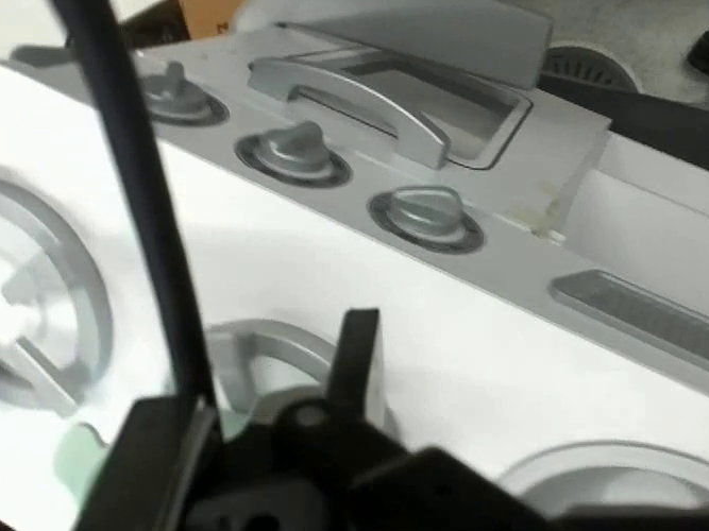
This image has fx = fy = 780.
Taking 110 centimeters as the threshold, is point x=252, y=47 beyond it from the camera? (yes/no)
No
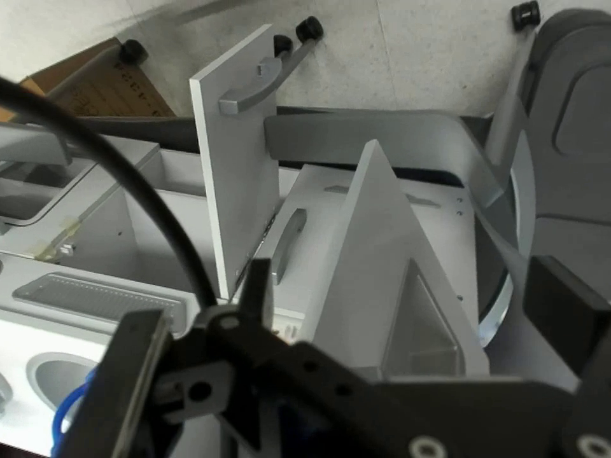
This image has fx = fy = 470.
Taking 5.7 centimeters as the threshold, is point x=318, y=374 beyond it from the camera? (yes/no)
Yes
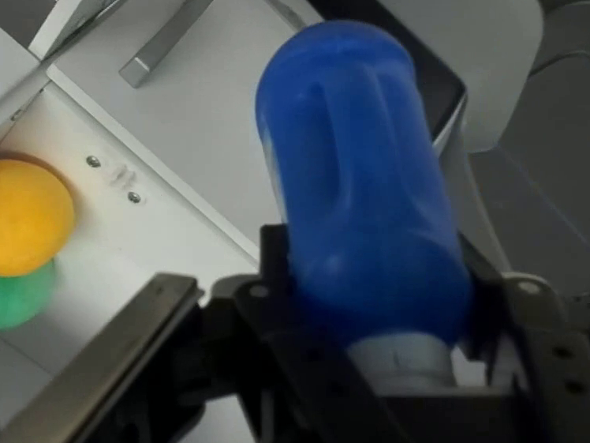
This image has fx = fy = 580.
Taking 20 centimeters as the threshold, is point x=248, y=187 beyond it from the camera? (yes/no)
Yes
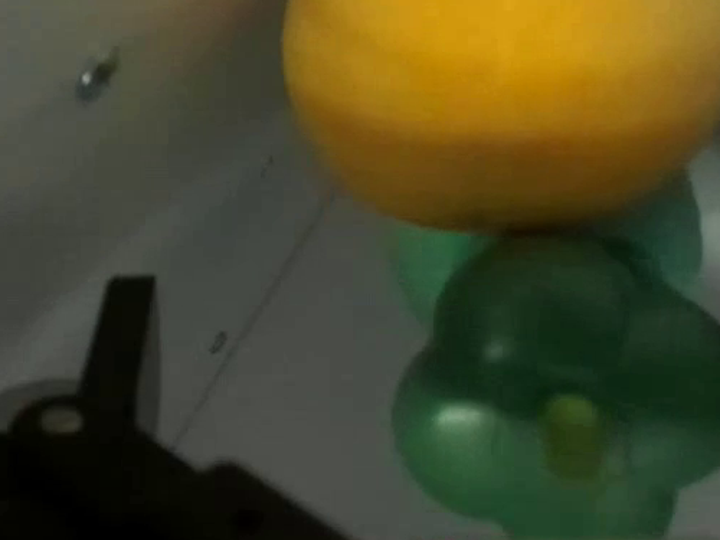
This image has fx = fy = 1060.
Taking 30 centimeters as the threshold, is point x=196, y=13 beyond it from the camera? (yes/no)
No
